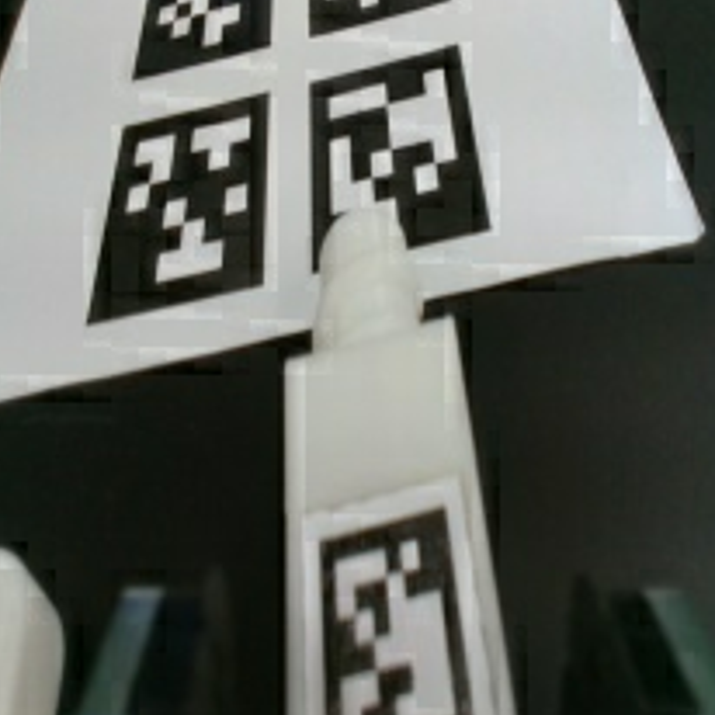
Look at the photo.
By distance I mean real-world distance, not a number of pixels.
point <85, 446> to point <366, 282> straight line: 3.0 in
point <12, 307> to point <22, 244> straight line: 0.6 in
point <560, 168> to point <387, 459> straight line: 3.5 in
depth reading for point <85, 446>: 5.3 in
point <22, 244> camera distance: 6.5 in
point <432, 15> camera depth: 7.2 in
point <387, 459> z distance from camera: 3.4 in
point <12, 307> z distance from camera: 6.2 in
